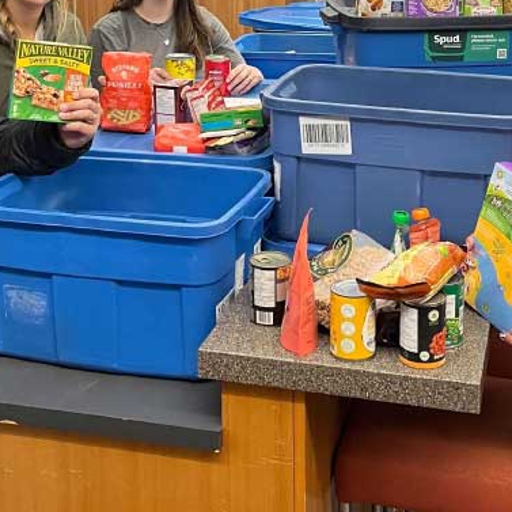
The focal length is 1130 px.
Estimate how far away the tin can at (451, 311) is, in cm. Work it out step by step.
Edge pixels: (453, 275), (455, 347)
Real span ≈ 12.3 cm
Span in pixels = sqrt((455 - 453)^2 + (347 - 275)^2) = 72 px
Distance = focal length * real span / span in pixels = 1130 * 12.3 / 72 = 193.0 cm
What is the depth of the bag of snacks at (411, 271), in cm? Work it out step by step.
Edge pixels: (371, 297), (463, 249)
Real span ≈ 17.1 cm
Span in pixels = sqrt((463 - 371)^2 + (297 - 249)^2) = 104 px
Distance = focal length * real span / span in pixels = 1130 * 17.1 / 104 = 185.8 cm
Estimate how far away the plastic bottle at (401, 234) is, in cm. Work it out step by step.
Edge pixels: (399, 209), (399, 253)
Real span ≈ 8.3 cm
Span in pixels = 253 - 209 = 44 px
Distance = focal length * real span / span in pixels = 1130 * 8.3 / 44 = 213.2 cm
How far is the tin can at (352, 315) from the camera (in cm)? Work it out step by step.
Edge pixels: (351, 279), (353, 360)
Real span ≈ 13.3 cm
Span in pixels = sqrt((353 - 351)^2 + (360 - 279)^2) = 81 px
Distance = focal length * real span / span in pixels = 1130 * 13.3 / 81 = 185.5 cm
